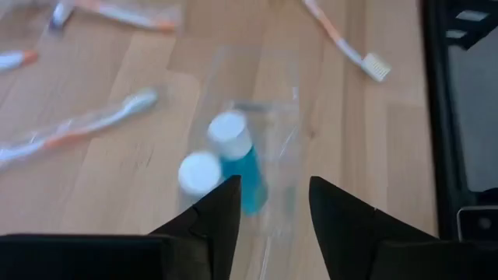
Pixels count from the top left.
Assess if pixel 318,84 is at a larger distance from the camera than pixel 76,190. Answer yes or no.

yes

How far does the camera sit from pixel 307,211? Answer in millimetres. Number only.

229

distance from camera to pixel 356,79? Answer in millimetres. Number only.

278

